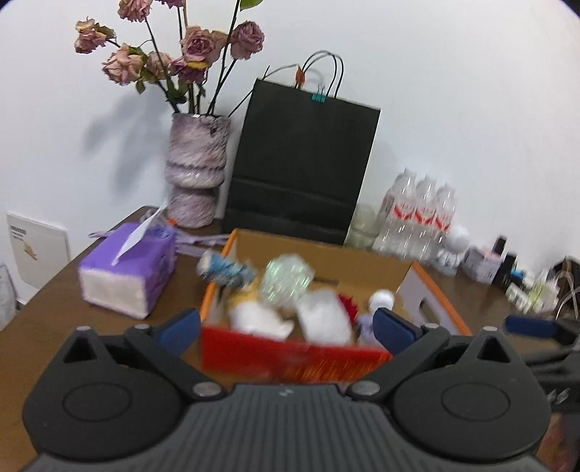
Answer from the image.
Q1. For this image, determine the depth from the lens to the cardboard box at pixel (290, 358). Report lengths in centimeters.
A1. 24.7 cm

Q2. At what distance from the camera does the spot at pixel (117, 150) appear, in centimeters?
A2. 58.9 cm

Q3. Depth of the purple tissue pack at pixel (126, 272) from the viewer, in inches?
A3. 10.8 in

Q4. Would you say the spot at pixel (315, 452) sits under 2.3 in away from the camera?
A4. yes

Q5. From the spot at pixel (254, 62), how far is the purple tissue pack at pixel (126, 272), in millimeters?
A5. 514 mm

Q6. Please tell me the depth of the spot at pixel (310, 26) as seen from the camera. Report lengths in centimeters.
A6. 47.0 cm

